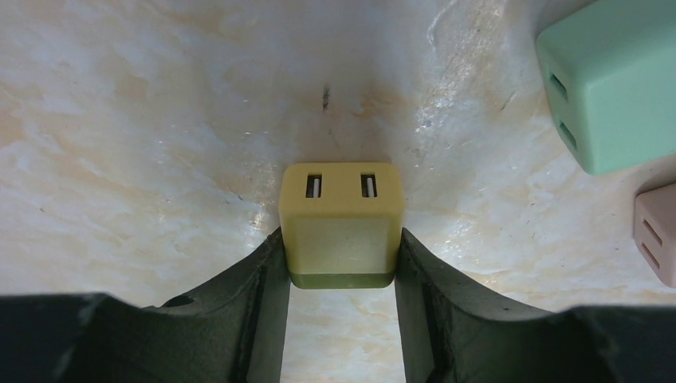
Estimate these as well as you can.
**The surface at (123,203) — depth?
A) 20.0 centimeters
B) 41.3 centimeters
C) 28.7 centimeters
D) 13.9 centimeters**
D

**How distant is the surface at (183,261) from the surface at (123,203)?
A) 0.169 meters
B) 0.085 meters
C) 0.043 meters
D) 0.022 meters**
C

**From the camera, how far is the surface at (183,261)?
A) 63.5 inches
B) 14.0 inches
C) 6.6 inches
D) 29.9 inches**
C

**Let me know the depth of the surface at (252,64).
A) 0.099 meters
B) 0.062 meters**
A

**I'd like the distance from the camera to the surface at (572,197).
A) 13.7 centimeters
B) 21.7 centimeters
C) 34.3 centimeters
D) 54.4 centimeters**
A

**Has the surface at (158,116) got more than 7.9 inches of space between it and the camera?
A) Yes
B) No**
B

